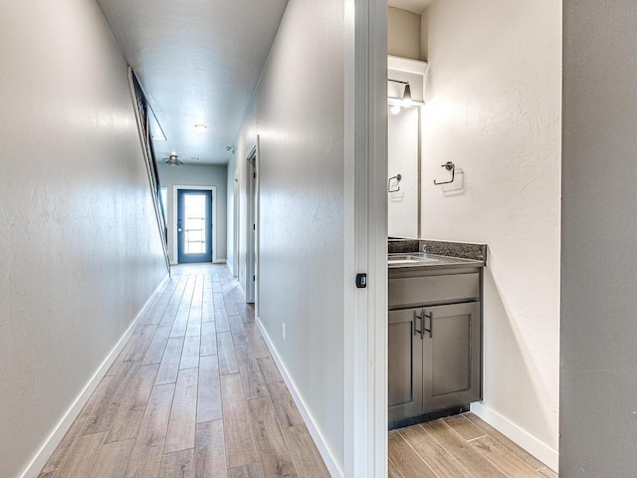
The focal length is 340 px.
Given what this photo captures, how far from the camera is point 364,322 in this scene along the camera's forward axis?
1253 mm

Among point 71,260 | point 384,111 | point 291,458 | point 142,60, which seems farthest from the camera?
point 142,60

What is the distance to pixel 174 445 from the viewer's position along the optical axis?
5.46ft

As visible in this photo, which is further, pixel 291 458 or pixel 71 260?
pixel 71 260

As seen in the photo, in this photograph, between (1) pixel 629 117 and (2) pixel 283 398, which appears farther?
(2) pixel 283 398

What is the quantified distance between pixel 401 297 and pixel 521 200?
2.58 ft

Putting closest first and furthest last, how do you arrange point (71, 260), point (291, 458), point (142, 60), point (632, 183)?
1. point (632, 183)
2. point (291, 458)
3. point (71, 260)
4. point (142, 60)

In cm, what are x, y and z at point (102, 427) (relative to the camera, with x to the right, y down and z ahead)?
(-115, 101, 181)

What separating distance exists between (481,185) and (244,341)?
2379mm

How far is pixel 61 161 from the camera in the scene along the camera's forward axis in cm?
178

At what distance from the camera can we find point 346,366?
1.32 metres

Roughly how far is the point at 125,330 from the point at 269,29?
9.30ft

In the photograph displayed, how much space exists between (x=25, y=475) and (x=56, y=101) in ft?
5.60

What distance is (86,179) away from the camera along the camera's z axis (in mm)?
2123

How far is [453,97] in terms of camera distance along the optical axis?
219cm

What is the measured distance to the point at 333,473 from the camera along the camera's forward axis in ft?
4.74

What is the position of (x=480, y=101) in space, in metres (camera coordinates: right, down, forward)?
(0.95, -0.81, 1.98)

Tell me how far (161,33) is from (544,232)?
10.00 ft

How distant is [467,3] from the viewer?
2068 millimetres

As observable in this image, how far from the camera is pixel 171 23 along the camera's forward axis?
2.57m

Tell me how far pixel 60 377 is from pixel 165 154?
6693mm

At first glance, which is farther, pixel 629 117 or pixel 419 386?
pixel 419 386

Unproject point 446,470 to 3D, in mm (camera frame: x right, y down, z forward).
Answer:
(577, 1044, 1530)
